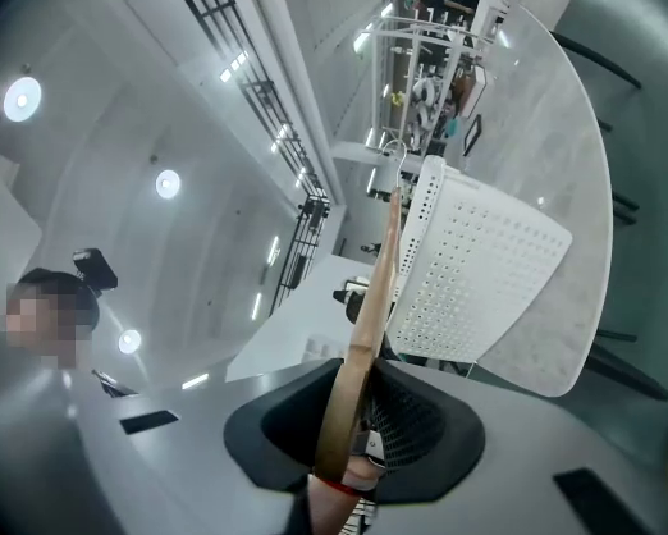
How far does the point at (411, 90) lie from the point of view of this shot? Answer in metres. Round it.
1.63 metres.

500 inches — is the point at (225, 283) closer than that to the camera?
Yes.

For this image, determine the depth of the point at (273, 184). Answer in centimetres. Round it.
635 centimetres.

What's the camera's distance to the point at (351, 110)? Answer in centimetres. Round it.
386 centimetres.

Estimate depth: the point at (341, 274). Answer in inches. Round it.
148 inches.

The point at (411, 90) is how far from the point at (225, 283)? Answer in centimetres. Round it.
671 centimetres.

